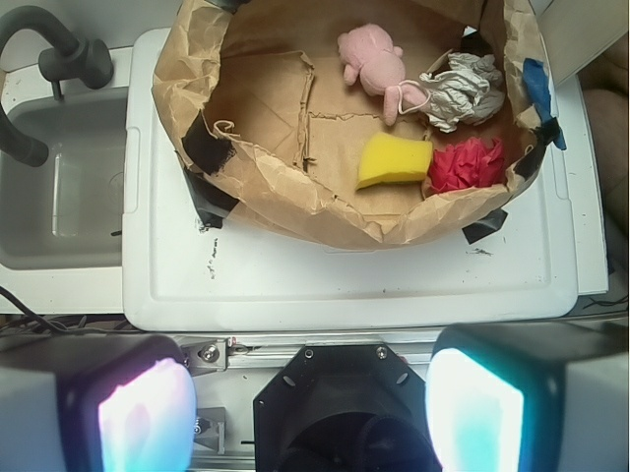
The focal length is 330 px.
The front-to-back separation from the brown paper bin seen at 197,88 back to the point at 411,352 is 7.4 cm.
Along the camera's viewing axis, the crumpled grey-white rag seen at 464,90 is 23.9 cm out.
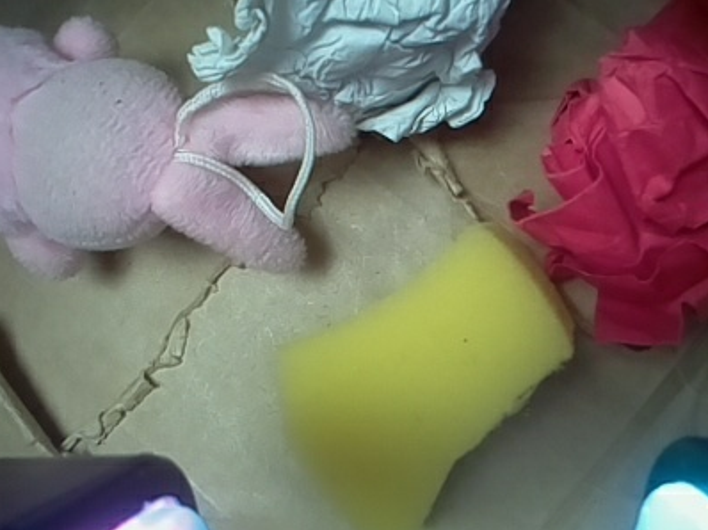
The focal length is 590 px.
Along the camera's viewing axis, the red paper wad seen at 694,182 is 9.1 cm out.
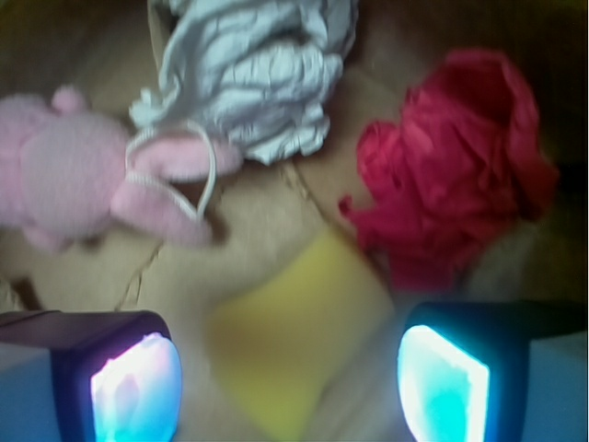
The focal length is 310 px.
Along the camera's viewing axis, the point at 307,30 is 6.6 cm out.
